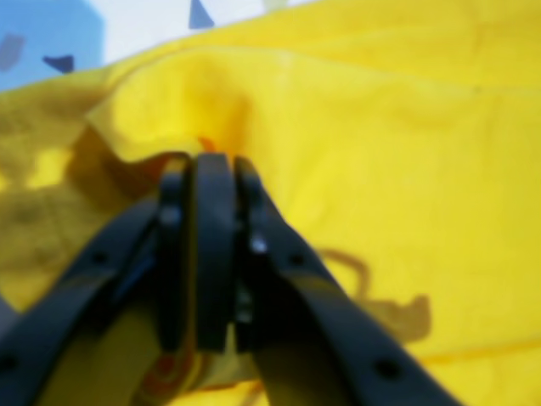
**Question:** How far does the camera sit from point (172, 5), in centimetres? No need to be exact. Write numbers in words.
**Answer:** thirteen centimetres

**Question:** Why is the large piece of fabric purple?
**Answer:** It's not purple; it's yellow.

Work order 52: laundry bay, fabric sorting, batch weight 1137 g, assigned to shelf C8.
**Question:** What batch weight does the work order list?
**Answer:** 1137 g

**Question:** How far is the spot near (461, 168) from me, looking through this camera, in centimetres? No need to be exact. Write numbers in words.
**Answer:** fourteen centimetres

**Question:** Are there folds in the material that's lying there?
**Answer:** Yes, the material has visible folds.

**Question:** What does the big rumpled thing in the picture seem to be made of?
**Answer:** It seems to be made of soft fabric.

